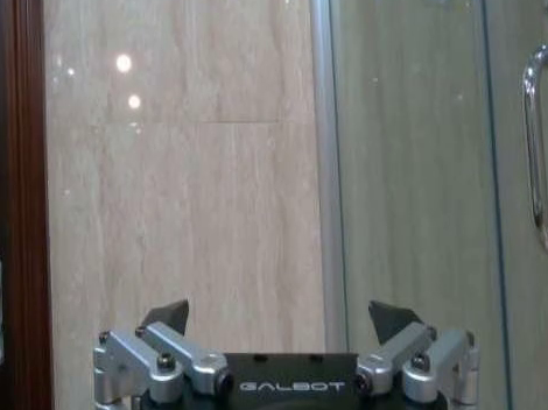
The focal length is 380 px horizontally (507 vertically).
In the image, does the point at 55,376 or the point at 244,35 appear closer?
the point at 55,376

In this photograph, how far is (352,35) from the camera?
799 millimetres

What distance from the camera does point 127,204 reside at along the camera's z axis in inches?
27.27

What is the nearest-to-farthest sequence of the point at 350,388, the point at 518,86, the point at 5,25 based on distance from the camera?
the point at 350,388
the point at 518,86
the point at 5,25

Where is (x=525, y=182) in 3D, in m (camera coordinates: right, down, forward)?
(0.263, -0.018, 0.407)

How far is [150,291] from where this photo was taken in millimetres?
701

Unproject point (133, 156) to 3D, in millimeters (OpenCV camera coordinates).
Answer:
(-260, -68, 697)

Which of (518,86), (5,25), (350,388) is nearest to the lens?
(350,388)

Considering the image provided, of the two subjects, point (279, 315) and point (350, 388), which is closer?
point (350, 388)

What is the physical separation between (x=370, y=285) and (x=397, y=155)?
0.194 meters

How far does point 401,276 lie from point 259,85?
387 mm

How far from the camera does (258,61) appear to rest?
773 mm

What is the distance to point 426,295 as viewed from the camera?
0.562 metres

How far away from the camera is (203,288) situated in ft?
2.395

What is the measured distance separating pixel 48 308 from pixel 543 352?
699 mm

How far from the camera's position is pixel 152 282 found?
27.66 inches

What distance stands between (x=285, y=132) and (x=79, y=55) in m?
0.403

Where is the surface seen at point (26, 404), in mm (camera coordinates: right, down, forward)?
(-410, 248, 625)

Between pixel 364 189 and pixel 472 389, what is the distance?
22.65 inches

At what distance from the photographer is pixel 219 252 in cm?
74.1

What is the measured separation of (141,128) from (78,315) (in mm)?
273

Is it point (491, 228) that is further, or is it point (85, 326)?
point (85, 326)

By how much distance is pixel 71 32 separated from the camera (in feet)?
2.203
